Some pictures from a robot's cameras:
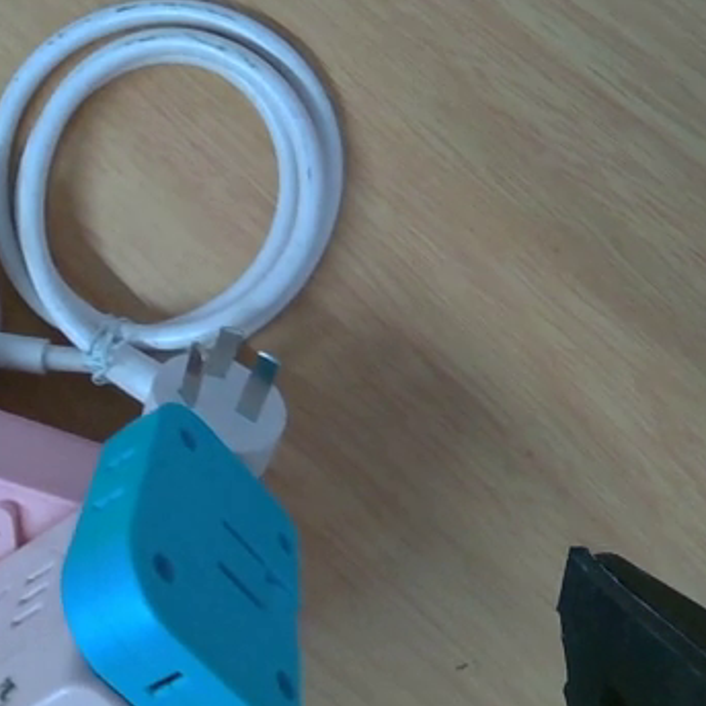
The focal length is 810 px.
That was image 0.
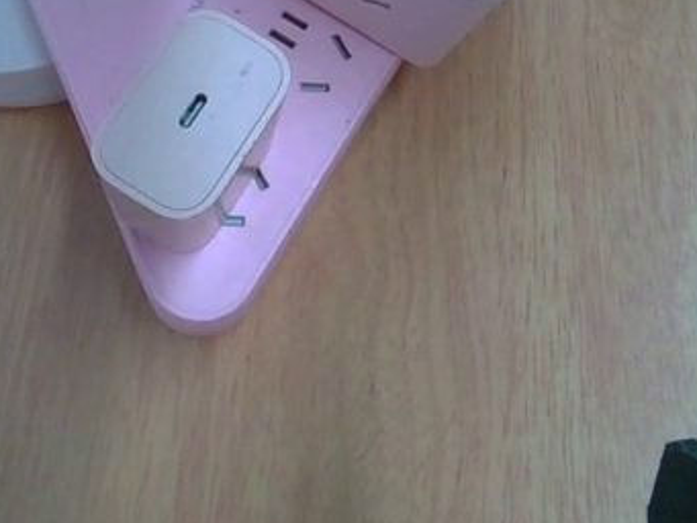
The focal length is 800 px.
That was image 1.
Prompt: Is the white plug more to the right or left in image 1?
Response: left

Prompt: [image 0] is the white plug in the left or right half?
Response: left

